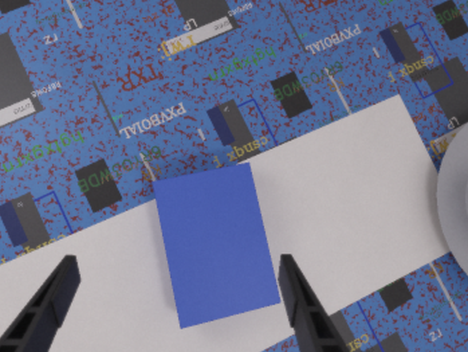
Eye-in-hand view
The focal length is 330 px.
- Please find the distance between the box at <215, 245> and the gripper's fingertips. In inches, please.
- About 8.6 in
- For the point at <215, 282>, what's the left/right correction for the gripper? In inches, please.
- Right by 0.9 in
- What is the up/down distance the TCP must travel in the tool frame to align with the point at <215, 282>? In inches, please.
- Down by 6.5 in
